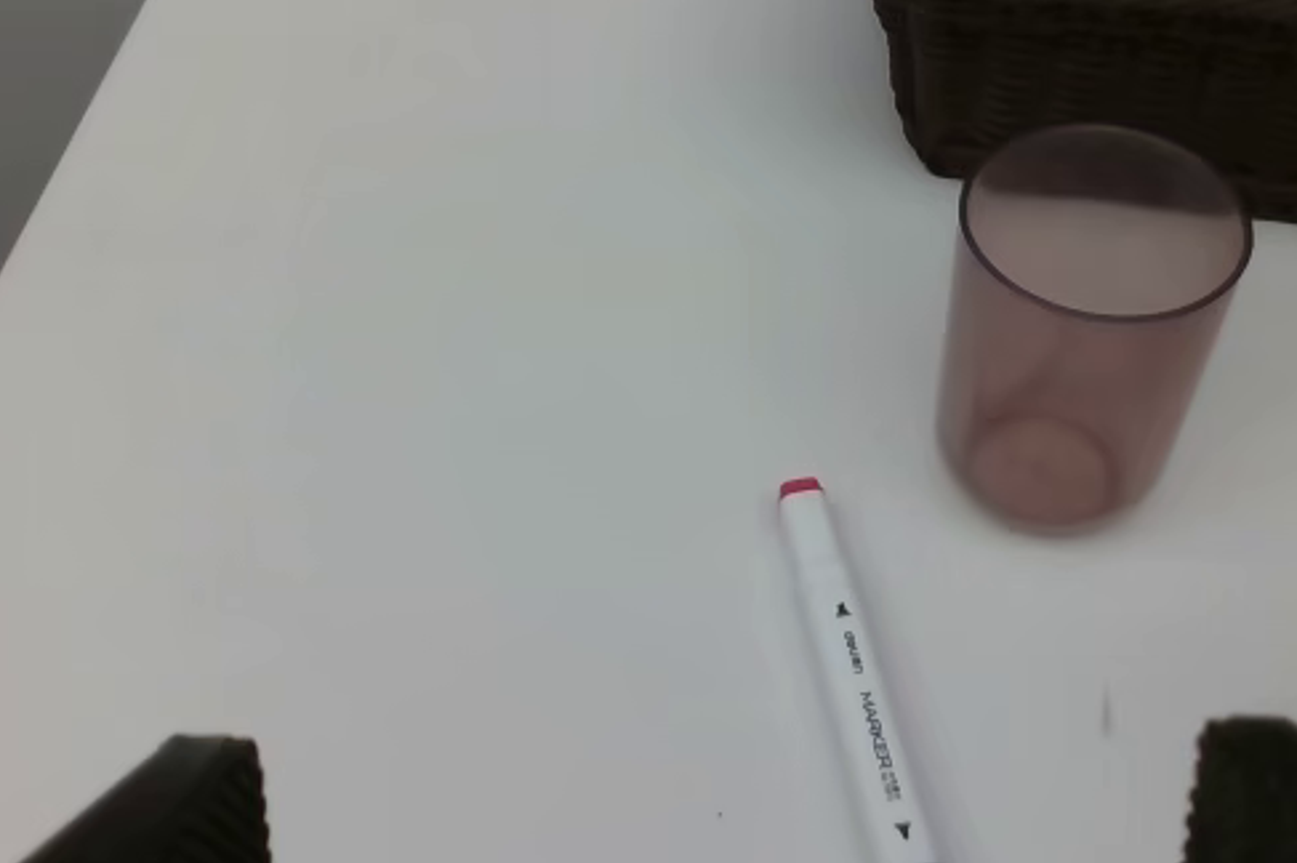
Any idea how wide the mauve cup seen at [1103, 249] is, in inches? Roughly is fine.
2
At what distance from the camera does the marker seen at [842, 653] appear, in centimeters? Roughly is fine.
37
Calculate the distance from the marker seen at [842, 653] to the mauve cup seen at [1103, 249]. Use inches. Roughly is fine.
4
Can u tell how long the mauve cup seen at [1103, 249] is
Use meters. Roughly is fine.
0.10
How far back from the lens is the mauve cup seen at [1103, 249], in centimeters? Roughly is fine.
37
